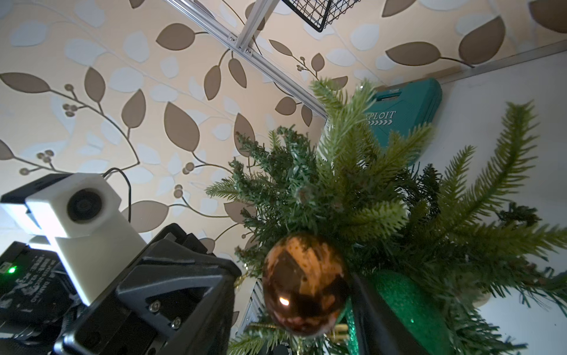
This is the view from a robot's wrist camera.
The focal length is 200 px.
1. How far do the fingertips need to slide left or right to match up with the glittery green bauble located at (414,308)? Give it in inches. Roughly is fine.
right 3
